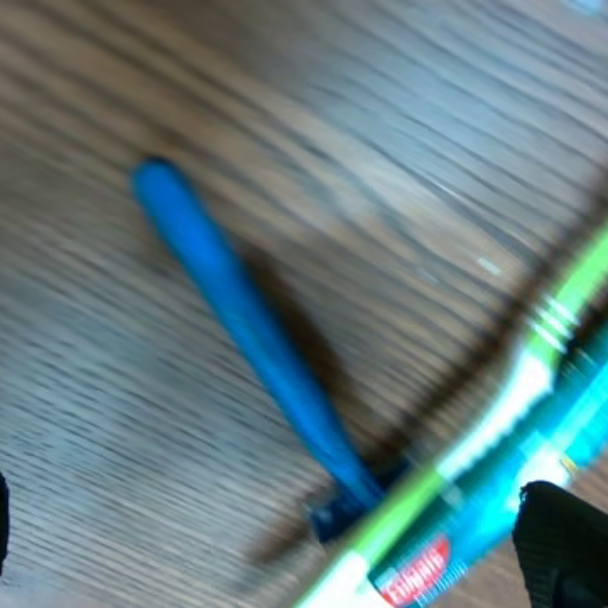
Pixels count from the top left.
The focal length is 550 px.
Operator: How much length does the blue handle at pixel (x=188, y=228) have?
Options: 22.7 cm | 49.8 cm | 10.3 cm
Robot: 10.3 cm
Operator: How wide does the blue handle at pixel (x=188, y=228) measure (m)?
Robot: 0.011 m
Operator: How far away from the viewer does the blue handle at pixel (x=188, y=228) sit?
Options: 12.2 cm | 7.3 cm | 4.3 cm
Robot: 12.2 cm
